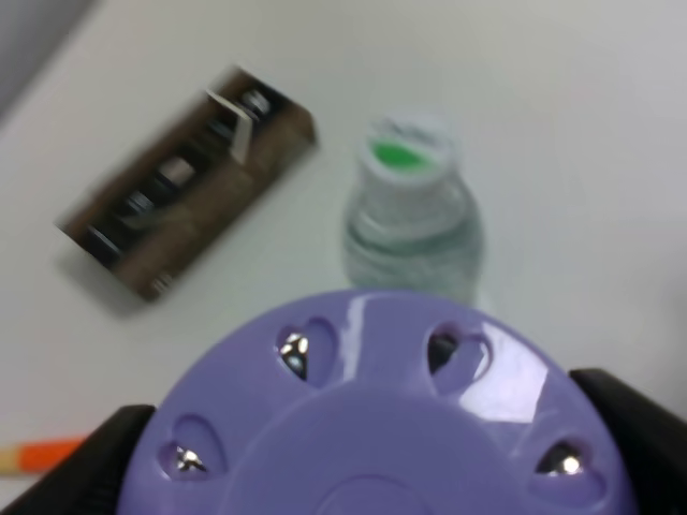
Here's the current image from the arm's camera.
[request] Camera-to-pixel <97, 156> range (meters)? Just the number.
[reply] 0.41
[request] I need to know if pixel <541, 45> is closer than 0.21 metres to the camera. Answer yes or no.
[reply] no
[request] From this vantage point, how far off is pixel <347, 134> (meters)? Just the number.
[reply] 0.39
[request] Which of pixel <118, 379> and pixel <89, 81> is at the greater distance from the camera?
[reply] pixel <89, 81>
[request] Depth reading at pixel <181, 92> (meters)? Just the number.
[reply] 0.43
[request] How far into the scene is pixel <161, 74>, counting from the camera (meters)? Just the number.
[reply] 0.44
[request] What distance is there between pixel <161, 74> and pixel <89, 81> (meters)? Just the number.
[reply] 0.05
